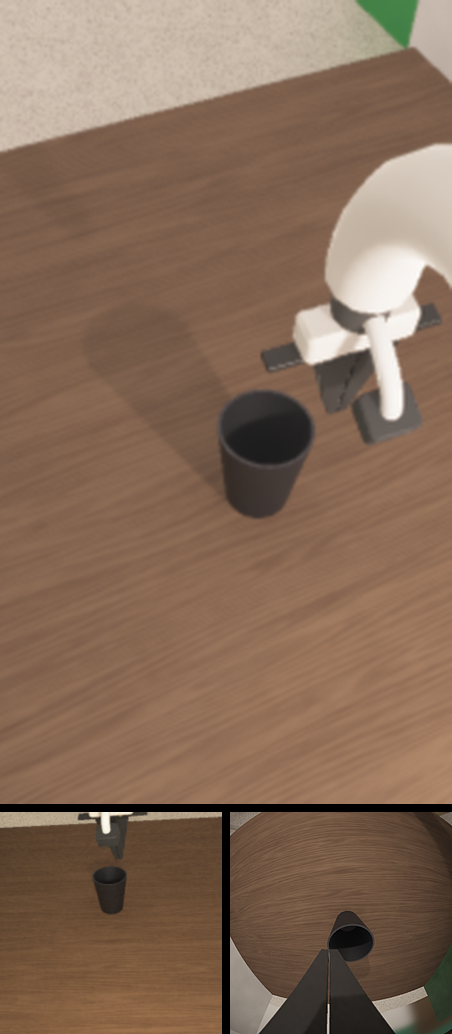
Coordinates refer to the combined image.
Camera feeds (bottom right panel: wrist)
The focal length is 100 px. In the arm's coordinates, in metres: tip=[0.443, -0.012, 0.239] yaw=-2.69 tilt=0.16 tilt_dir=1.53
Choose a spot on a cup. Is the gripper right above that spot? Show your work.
Cup: at (351, 937)
Where the gripper would land: (335, 904)
Offset right in the image ≈ 0.042 m
Offset up in the image ≈ -0.073 m
Image right, in the arm's axes = (cos(yaw), sin(yaw)) = (cos(-2.69), sin(-2.69)) = (-0.900, -0.436)
Image up, in the arm's axes = (-sin(yaw), cos(yaw)) = (0.436, -0.900)
Move = offset right × image right + offset up × image up = 0.042 × (-0.900, -0.436) + (-0.073) × (0.436, -0.900) = (-0.070, 0.047) m
Target = tip + move = (0.443, -0.012) + (-0.070, 0.047) = (0.373, 0.035) m
Length of the move = √((-0.070)² + 0.047²) = 0.084 m
Lined up (within 0.02 m)? 0.084 ≥ 0.02, so no
